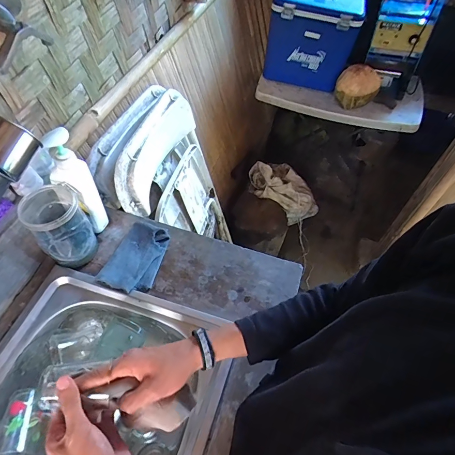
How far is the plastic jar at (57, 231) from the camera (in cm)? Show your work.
Edges: (38, 189), (79, 267)
True size ≈ 17.5 cm
Size in pixels = √((79 − 38)² + (267 − 189)²) = 88 px
Focal length ≈ 330 px
Depth = focal length × true size / size in pixels = 330 × 17.5 / 88 = 65.6 cm
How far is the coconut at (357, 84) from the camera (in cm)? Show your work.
Edges: (335, 86), (380, 86)
True size ≈ 19.2 cm
Size in pixels = 380 − 335 = 45 px
Depth = focal length × true size / size in pixels = 330 × 19.2 / 45 = 140.8 cm
